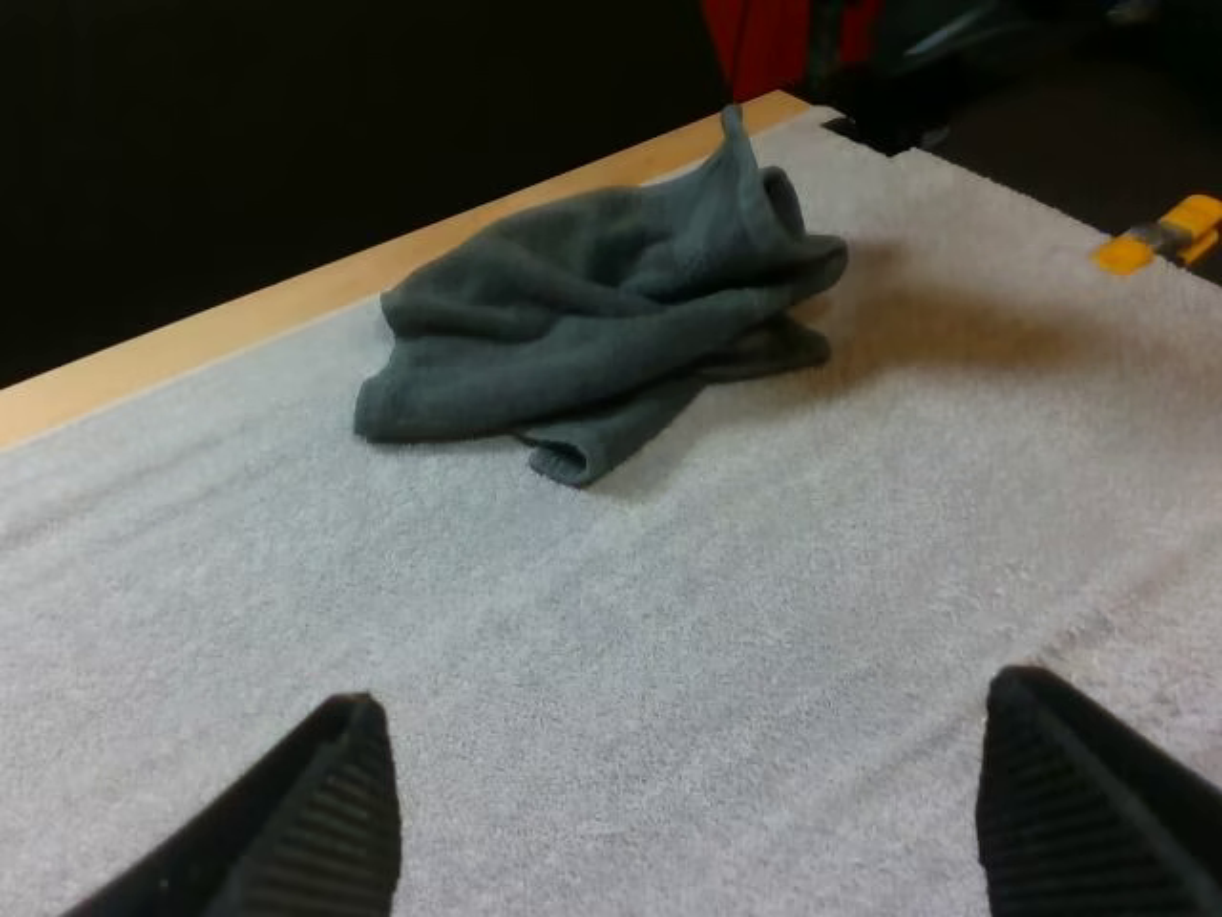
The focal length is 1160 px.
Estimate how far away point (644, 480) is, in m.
0.585
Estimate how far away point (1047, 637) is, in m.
0.503
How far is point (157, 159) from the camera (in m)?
0.860
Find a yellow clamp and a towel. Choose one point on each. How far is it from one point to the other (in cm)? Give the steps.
Yellow clamp: at (1159, 234), depth ≈ 73.0 cm
Towel: at (611, 316), depth ≈ 66.0 cm
Difference in the image plane ≈ 34.5 cm
Depth difference = 73.0 - 66.0 = 7.0 cm
Total distance = √(difference in the image plane² + depth difference²) = √(34.5² + 7.0²) = 35.2 cm
